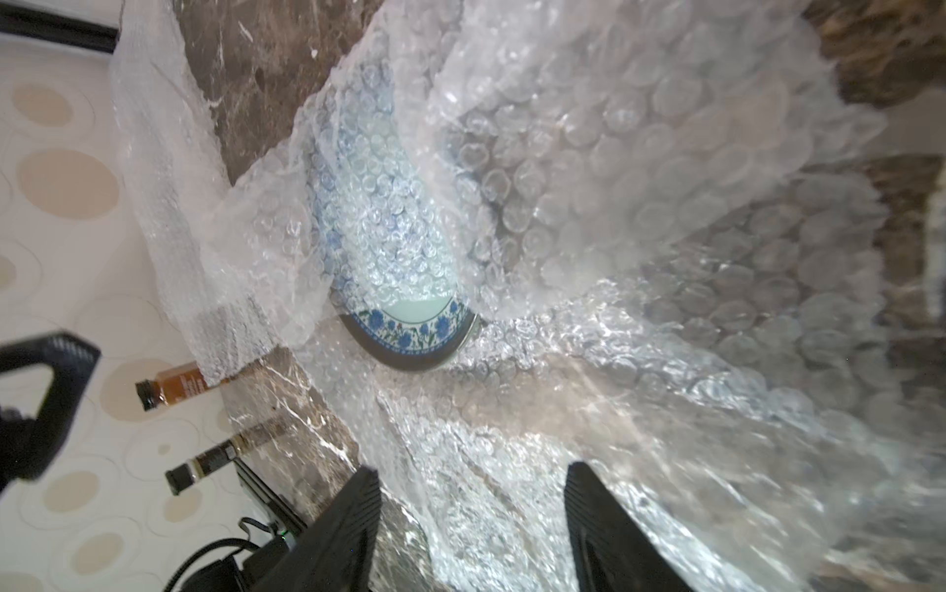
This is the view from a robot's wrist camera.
What is the distance that the fingertips are from the bubble wrap sheet at pixel 550,157 (centimeters)? Roughly is fine.
9
Where is the blue-patterned plate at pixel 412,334 left-right relative to the gripper fingers, and how far (centimeters)? Roughly is fine. Positive means right.
-4
how far forward along the gripper's axis is the blue-patterned plate relative to the finger tips
Answer in centimeters. Roughly is fine.
11
